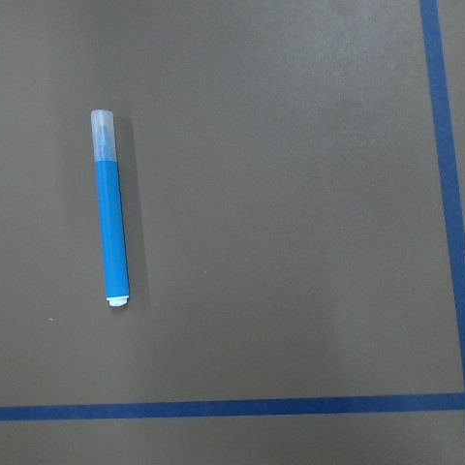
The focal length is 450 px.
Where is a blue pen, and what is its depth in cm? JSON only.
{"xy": [106, 164], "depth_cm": 30.5}
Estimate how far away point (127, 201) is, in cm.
31.2
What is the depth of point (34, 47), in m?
0.333
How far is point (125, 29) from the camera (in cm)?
31.9
